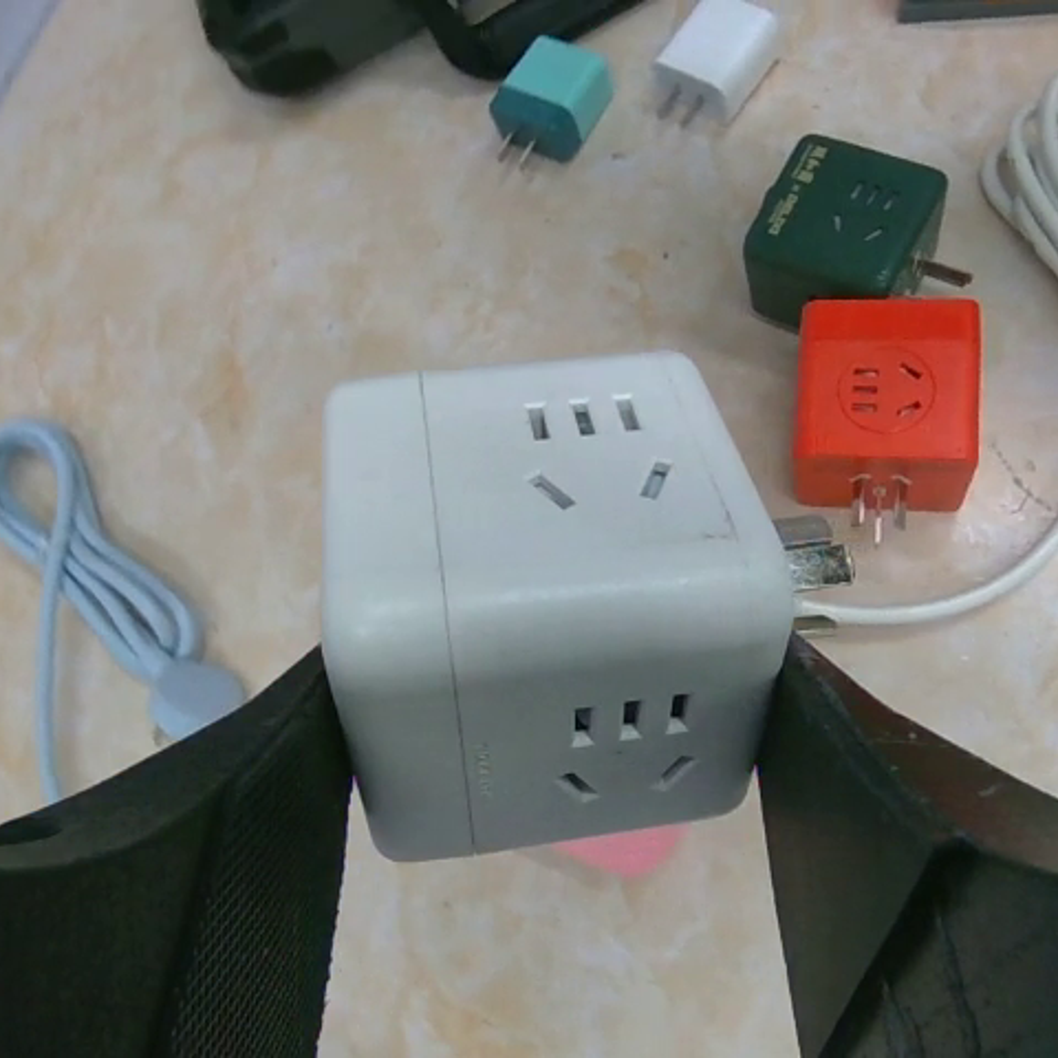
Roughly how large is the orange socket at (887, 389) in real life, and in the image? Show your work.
Real span ≈ 7.4 cm
Endpoints: (887, 300), (887, 508)
Span in the image = 508 − 300 = 208 px
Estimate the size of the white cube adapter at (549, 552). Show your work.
Real span ≈ 6.8 cm
Endpoints: (529, 365), (581, 836)
Span in the image = √((581 − 529)² + (836 − 365)²) = 474 px
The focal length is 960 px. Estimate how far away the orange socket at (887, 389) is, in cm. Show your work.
Depth = focal length × real span ÷ span in the image = 960 × 7.4 ÷ 208 = 34.2 cm
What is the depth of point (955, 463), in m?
0.310
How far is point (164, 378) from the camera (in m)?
0.482
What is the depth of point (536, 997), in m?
0.351
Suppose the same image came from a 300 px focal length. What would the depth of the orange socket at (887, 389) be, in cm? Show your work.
Depth = focal length × real span ÷ span in the image = 300 × 7.4 ÷ 208 = 10.7 cm
